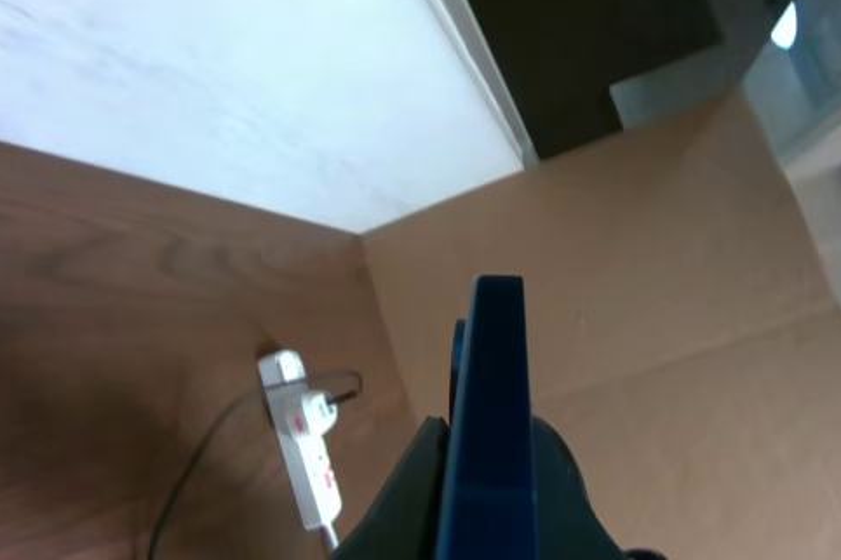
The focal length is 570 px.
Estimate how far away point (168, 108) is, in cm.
48.3
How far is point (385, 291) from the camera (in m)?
1.099
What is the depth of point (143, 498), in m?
0.460
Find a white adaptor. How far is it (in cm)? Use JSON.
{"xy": [303, 411], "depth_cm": 63.3}
